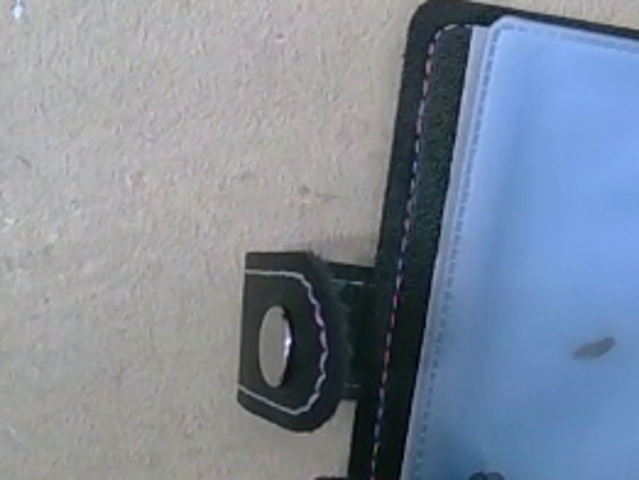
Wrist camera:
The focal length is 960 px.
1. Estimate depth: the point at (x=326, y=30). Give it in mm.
150 millimeters
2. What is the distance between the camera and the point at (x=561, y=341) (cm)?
14.1 centimeters
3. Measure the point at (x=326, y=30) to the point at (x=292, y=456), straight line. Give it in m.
0.067 meters
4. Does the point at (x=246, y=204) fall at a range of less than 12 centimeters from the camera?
no
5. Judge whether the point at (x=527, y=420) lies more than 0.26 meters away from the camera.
no
